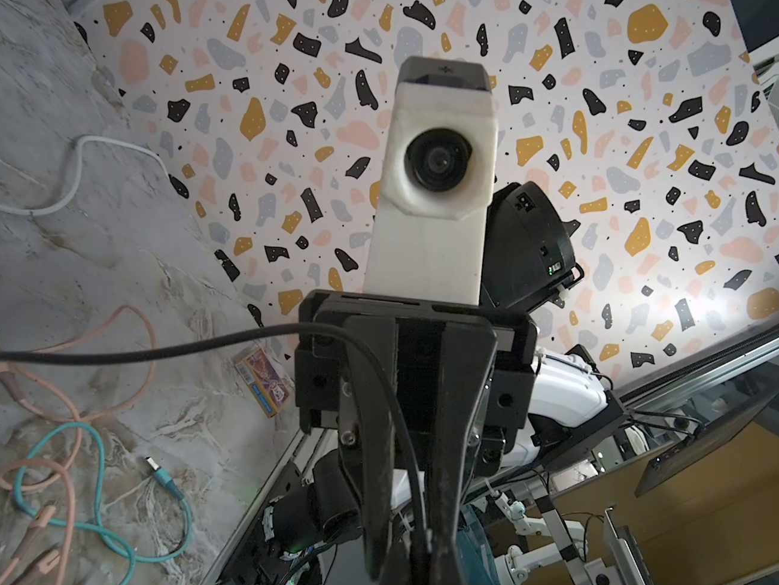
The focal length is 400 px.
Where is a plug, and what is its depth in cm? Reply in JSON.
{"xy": [161, 475], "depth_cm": 36.7}
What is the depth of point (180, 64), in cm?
66.3
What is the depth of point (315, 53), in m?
0.668
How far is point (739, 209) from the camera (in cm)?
72.6
